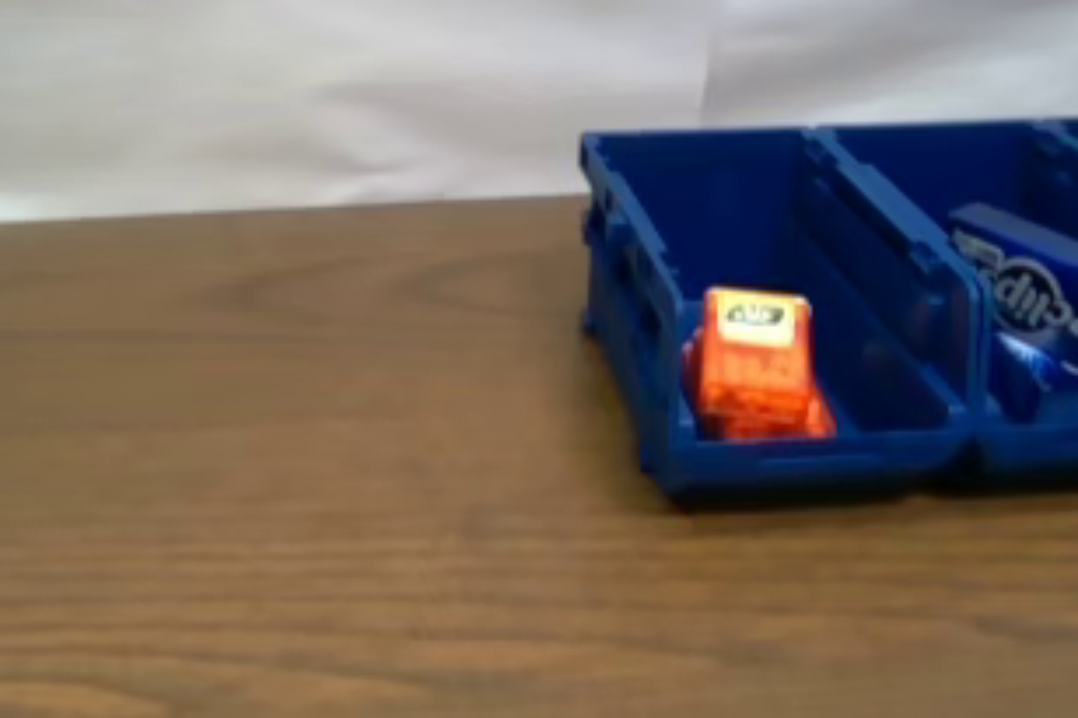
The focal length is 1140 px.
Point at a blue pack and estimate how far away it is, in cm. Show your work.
Position in the image: (1065, 288)
Opposite edges: (1015, 334), (1063, 237)
Size in the image = √((1063 - 1015)² + (334 - 237)²) = 108 px
Real size ≈ 4.0 cm
Distance from the camera = focal length · real size / size in the image = 1140 · 4.0 / 108 = 42.2 cm
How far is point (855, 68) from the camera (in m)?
0.59
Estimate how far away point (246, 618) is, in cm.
35.2
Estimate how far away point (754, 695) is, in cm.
32.1
